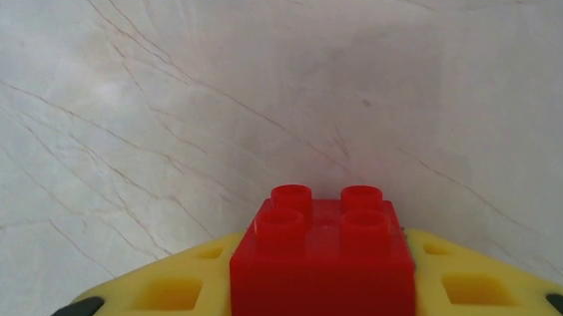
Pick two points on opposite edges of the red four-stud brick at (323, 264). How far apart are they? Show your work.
Physical size ≈ 3.1 cm
Endpoints: (230, 264), (413, 264)
Apparent size = 413 - 230 = 183 px
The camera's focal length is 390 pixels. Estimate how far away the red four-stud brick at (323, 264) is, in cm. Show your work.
Depth = focal length * physical size / apparent size = 390 * 3.1 / 183 = 6.6 cm
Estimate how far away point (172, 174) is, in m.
0.11
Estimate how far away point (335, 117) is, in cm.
9.8
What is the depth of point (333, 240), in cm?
7.3
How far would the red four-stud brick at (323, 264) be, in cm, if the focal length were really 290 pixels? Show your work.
Depth = focal length * physical size / apparent size = 290 * 3.1 / 183 = 4.9 cm
